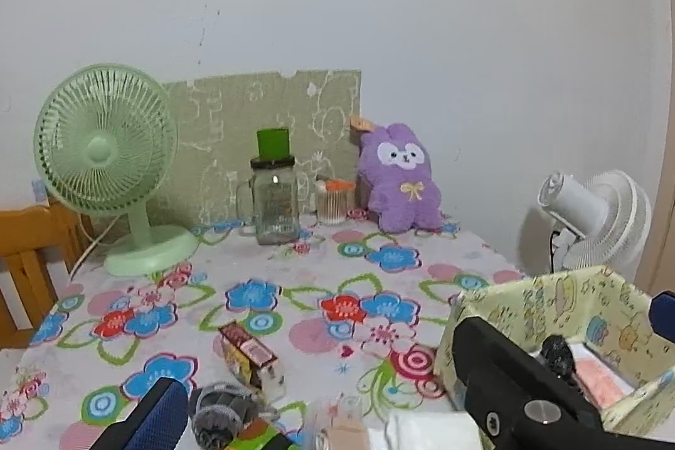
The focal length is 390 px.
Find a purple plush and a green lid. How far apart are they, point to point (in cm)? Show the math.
Purple plush: at (396, 167), depth ≈ 65.1 cm
Green lid: at (273, 139), depth ≈ 56.0 cm
Offset in the image plane ≈ 19.8 cm
Depth offset = 65.1 - 56.0 = 9.1 cm
Total distance = √(offset in the image plane² + depth offset²) = √(19.8² + 9.1²) = 21.8 cm
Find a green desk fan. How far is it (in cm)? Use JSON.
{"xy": [106, 131], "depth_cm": 39.7}
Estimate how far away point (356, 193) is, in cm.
76.8
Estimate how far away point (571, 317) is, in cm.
34.4
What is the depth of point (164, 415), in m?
0.091
